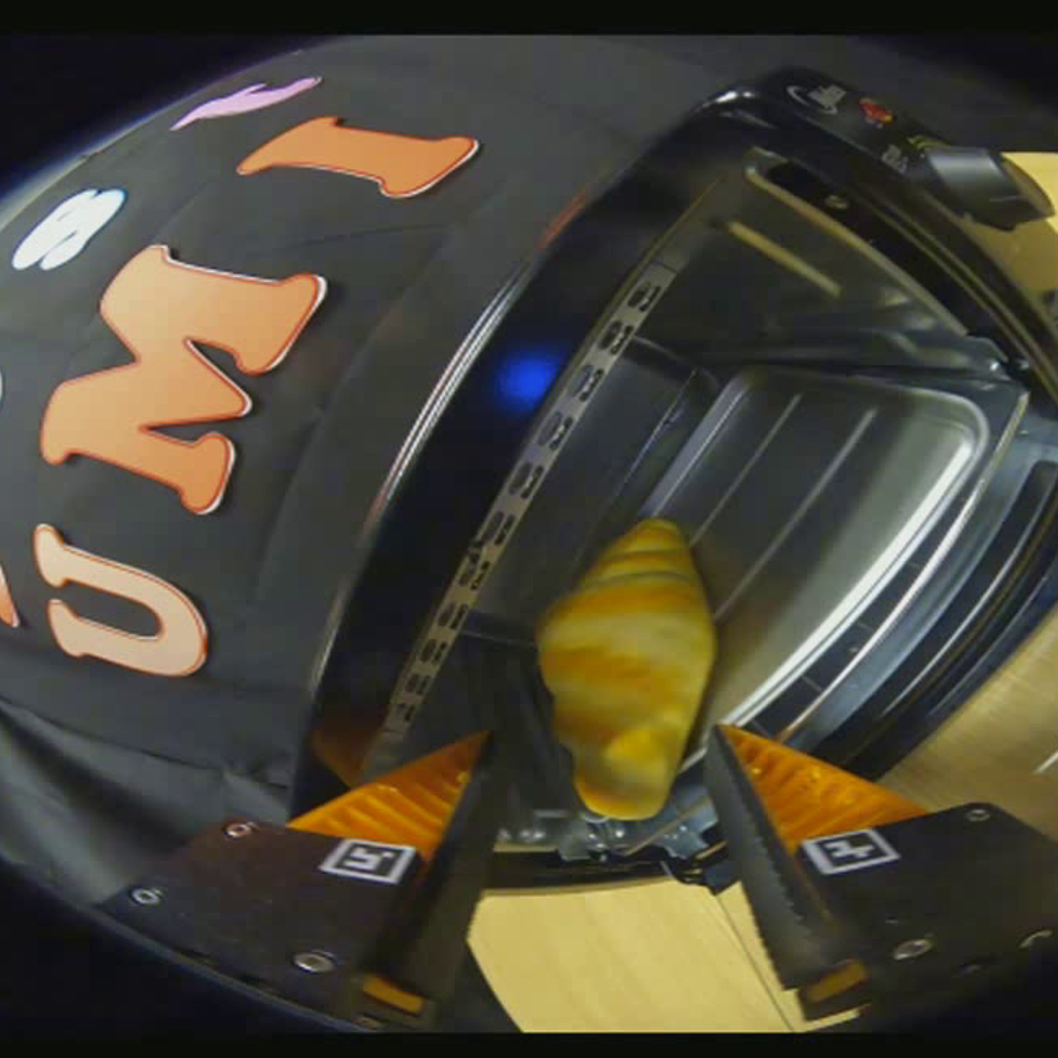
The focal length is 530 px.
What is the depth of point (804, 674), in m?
0.15
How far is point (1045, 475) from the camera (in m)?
0.12
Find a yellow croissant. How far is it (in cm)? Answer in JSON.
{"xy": [625, 638], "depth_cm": 18.2}
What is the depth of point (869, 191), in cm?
7.5
